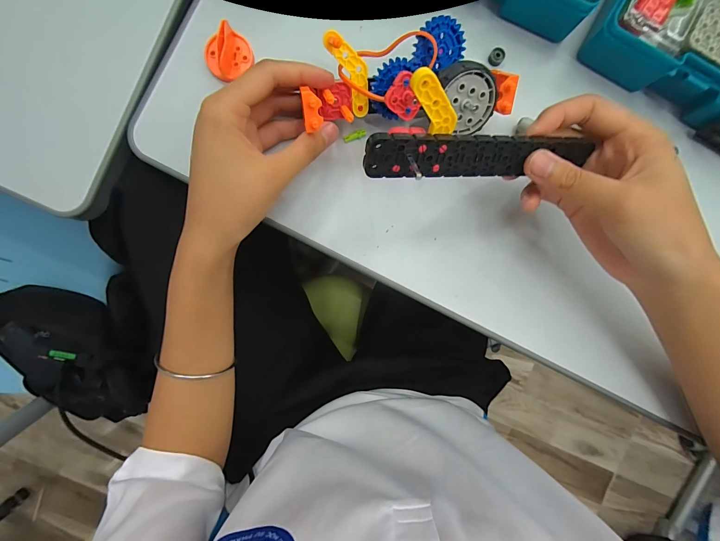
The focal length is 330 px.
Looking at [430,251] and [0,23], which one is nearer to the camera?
[430,251]

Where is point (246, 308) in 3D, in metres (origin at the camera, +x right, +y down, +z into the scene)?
(-0.147, 0.049, 0.427)

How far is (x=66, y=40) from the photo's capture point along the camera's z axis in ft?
2.05

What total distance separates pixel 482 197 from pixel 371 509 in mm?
248

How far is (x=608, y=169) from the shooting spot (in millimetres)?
215

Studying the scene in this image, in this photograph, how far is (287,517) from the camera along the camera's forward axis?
219 mm

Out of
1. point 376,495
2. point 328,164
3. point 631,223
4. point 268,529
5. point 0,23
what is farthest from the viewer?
point 0,23

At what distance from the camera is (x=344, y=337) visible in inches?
22.00

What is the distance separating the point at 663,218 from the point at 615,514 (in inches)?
47.99

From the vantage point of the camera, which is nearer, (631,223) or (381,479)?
(631,223)

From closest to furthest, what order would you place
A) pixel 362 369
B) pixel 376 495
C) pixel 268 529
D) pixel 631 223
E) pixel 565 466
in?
pixel 631 223 < pixel 268 529 < pixel 376 495 < pixel 362 369 < pixel 565 466

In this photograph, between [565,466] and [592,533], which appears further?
[565,466]

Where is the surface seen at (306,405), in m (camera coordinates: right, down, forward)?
(-0.065, 0.165, 0.400)

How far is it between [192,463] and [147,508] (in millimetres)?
47

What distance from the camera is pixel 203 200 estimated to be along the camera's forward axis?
0.712ft

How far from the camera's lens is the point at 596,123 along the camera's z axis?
202mm

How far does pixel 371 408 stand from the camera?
1.166 ft

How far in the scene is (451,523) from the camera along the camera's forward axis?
0.21 metres

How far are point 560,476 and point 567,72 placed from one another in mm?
1059

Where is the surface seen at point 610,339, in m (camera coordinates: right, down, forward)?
(0.218, 0.060, 0.286)

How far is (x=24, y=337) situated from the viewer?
1.582 ft

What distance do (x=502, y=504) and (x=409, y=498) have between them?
61 mm

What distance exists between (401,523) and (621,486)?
1.12m
